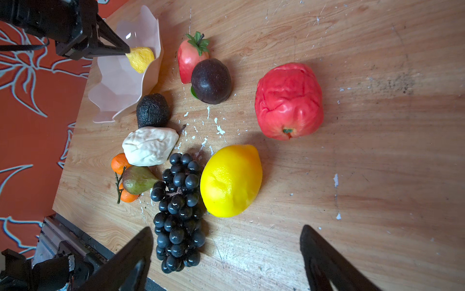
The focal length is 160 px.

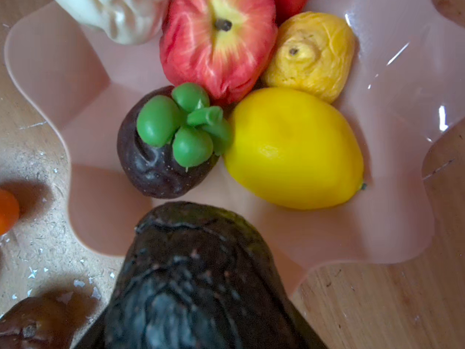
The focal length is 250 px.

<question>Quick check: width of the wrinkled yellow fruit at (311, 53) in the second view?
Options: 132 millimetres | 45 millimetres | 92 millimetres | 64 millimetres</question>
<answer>45 millimetres</answer>
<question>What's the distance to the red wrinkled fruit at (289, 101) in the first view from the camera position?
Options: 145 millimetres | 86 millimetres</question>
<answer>145 millimetres</answer>
